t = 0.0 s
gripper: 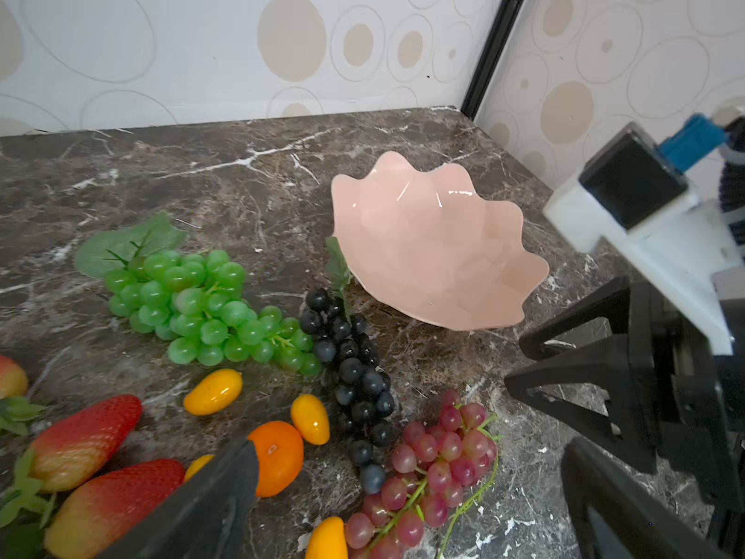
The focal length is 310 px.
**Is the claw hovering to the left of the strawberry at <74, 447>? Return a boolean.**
false

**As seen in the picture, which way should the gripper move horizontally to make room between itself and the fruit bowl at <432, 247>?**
left

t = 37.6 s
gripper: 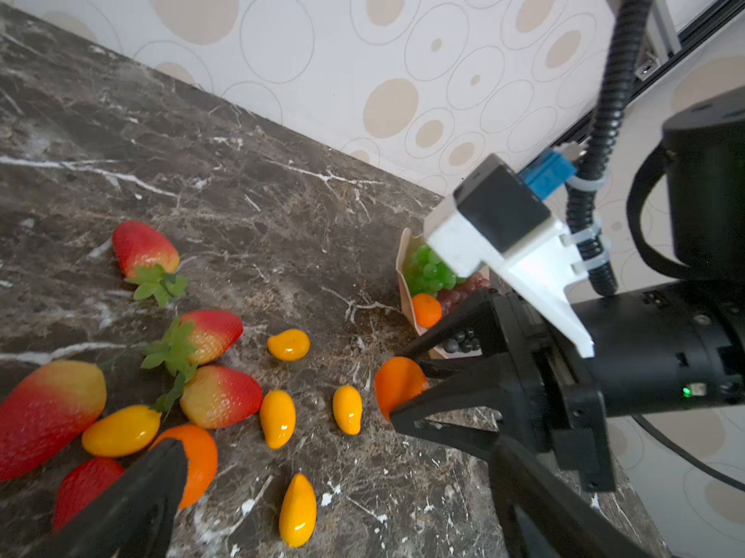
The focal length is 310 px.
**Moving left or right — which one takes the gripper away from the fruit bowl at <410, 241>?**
left

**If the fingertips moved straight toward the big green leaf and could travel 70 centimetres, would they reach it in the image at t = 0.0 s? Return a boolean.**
true

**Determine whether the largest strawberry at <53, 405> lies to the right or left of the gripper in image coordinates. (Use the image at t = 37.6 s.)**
left

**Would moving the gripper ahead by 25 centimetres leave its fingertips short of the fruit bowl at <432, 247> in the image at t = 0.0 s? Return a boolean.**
true

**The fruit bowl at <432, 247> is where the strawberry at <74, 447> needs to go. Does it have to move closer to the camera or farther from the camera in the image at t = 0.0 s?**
farther

